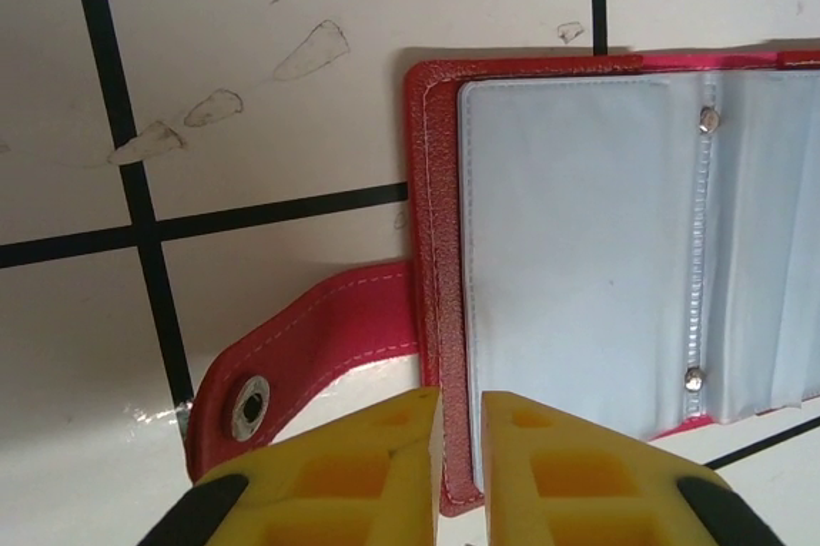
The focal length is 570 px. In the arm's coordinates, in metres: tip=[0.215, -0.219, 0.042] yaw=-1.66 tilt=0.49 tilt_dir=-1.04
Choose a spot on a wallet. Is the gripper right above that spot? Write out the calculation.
Wallet: pixel (660, 243)
Where the gripper would land: (401, 343)
Error right in the image: about 0.065 m
Error up in the image: about 0.018 m
Image right, in the arm's axes = (cos(yaw), sin(yaw)) = (cos(-1.66), sin(-1.66)) = (-0.089, -0.996)
Image up, in the arm's axes = (-sin(yaw), cos(yaw)) = (0.996, -0.089)
Move = error right * image right + error up * image up = 0.065 * (-0.089, -0.996) + 0.018 * (0.996, -0.089) = (0.012, -0.066) m
New position = tip + move = (0.215, -0.219) + (0.012, -0.066) = (0.227, -0.285) m
Distance to move = sqrt(0.012^2 + (-0.066)^2) = 0.067 m
Lined up (within 0.02 m)? 0.067 >= 0.02, so no
